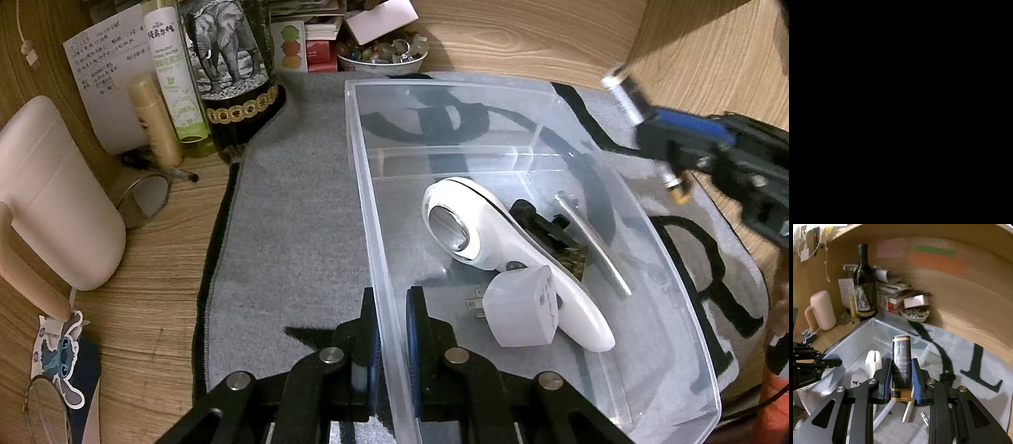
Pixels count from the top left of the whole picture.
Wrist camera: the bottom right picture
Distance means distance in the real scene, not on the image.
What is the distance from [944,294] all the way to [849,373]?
0.393 meters

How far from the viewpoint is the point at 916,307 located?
14.47 inches

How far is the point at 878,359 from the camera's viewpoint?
213 millimetres

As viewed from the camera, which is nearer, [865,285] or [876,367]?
[876,367]

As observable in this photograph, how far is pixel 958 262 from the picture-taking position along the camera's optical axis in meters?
0.249

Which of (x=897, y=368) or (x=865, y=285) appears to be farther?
(x=865, y=285)

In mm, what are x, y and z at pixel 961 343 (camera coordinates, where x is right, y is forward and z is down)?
(197, 315, 32)

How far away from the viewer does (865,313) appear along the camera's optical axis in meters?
0.332

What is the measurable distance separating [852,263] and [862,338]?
0.376 metres

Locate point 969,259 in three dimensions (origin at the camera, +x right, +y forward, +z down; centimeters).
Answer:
(21.2, 22.0, -23.8)

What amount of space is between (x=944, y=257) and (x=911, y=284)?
175mm

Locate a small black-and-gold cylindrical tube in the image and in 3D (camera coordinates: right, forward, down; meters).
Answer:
(901, 364), at (-0.001, 0.114, 0.034)

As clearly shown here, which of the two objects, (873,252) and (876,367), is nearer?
(876,367)

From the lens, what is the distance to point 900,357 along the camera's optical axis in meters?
0.118

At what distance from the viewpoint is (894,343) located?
0.413 ft

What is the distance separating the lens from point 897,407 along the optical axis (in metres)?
0.173

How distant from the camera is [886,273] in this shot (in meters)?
0.288

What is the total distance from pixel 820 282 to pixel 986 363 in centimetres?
66.9
